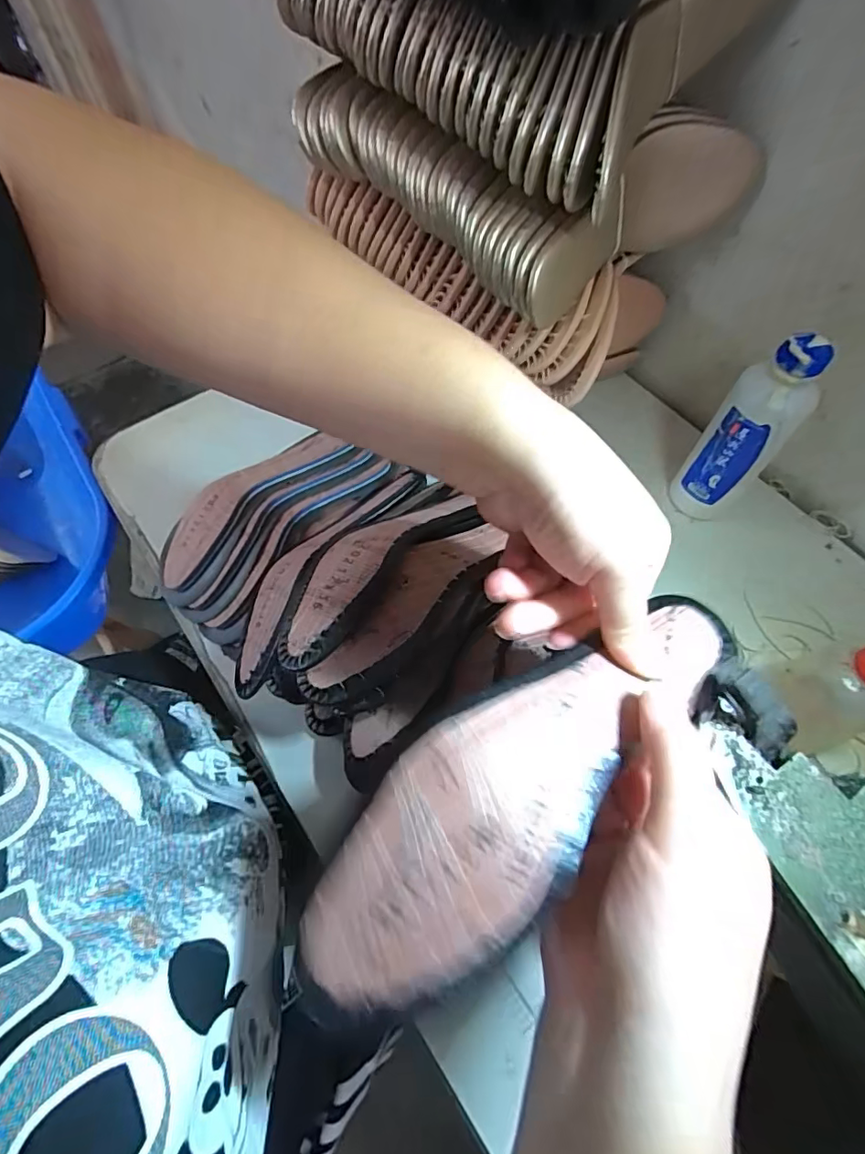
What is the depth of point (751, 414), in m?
0.41
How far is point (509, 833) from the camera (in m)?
0.20
